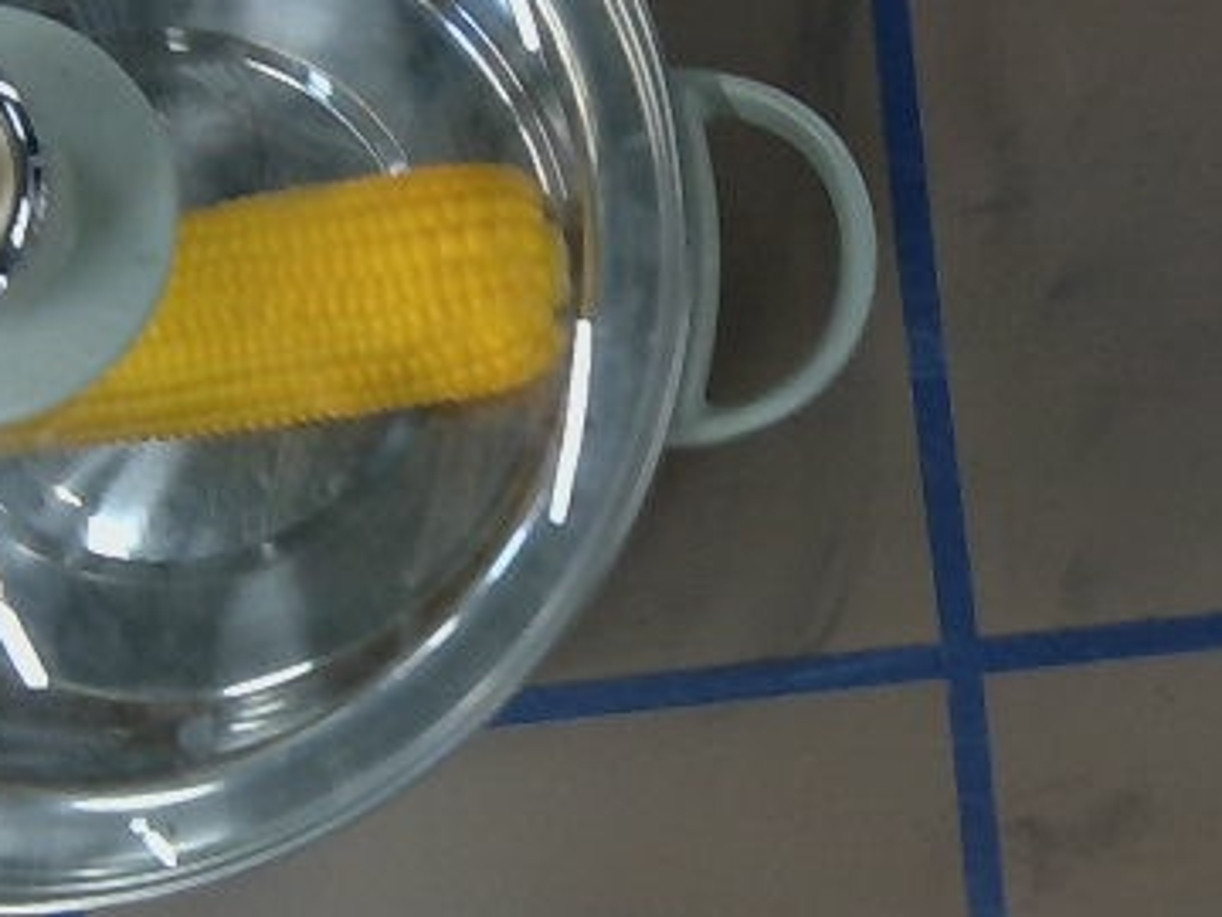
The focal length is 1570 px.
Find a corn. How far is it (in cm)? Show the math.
Pixel: (398, 290)
Endpoints: (247, 200), (278, 425)
Span in pixels = sqrt((278 - 247)**2 + (425 - 200)**2) = 227 px
Physical span ~ 4.9 cm
Distance from the camera = focal length * physical span / span in pixels = 1570 * 4.9 / 227 = 33.9 cm
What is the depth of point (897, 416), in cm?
41.6
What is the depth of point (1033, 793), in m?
0.413
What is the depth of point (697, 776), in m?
0.415
